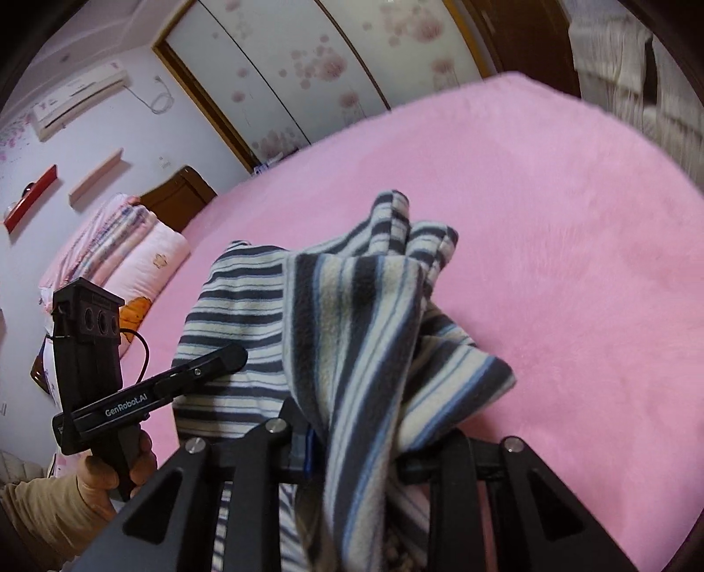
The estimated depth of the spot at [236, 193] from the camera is 4.7 ft.
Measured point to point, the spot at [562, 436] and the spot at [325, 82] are 6.9 ft apart.
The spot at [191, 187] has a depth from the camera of 5.0 ft.
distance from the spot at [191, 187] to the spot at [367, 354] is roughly 6.7 ft
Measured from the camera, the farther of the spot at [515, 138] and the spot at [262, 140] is the spot at [262, 140].
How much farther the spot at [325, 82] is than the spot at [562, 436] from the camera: 4.3 ft.
